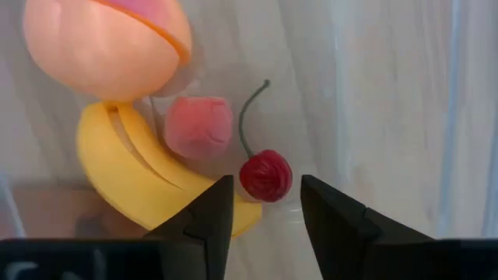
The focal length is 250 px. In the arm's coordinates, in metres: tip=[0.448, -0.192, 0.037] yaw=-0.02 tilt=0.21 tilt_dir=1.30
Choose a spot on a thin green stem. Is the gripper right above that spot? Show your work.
Thin green stem: at (265, 85)
Where the gripper would land: (267, 177)
Offset right in the picture: about 0.001 m
Offset up in the picture: about 0.044 m
Picture right, in the arm's axes = (cos(yaw), sin(yaw)) = (cos(-0.02), sin(-0.02)) = (1.000, -0.020)
Picture up, in the arm's axes = (-sin(yaw), cos(yaw)) = (0.020, 1.000)
Move = offset right * picture right + offset up * picture up = 0.001 * (1.000, -0.020) + 0.044 * (0.020, 1.000) = (0.002, 0.044) m
Goal = tip + move = (0.448, -0.192) + (0.002, 0.044) = (0.450, -0.148) m
Length of the move = sqrt(0.002^2 + 0.044^2) = 0.044 m
Lined up (within 0.02 m)? 0.044 >= 0.02, so no
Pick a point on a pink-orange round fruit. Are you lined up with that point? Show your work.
Pink-orange round fruit: at (110, 46)
Where the gripper would land: (267, 177)
Offset right in the picture: about -0.058 m
Offset up in the picture: about 0.054 m
Picture right, in the arm's axes = (cos(yaw), sin(yaw)) = (cos(-0.02), sin(-0.02)) = (1.000, -0.020)
Picture up, in the arm's axes = (-sin(yaw), cos(yaw)) = (0.020, 1.000)
Move = offset right * picture right + offset up * picture up = -0.058 * (1.000, -0.020) + 0.054 * (0.020, 1.000) = (-0.057, 0.055) m
Goal = tip + move = (0.448, -0.192) + (-0.057, 0.055) = (0.391, -0.137) m
Length of the move = sqrt((-0.057)^2 + 0.055^2) = 0.079 m
Lined up (within 0.02 m)? 0.079 >= 0.02, so no
